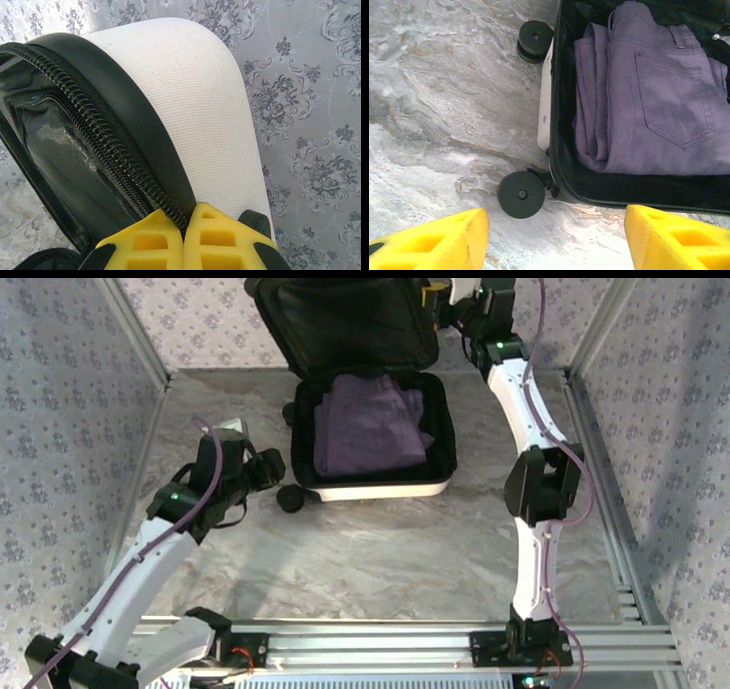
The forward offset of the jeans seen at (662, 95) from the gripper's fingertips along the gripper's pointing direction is 0.25 m.
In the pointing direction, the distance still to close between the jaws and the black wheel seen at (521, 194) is 0.15 m.
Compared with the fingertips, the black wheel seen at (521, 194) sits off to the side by 0.04 m to the left.
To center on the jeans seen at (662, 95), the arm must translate right.
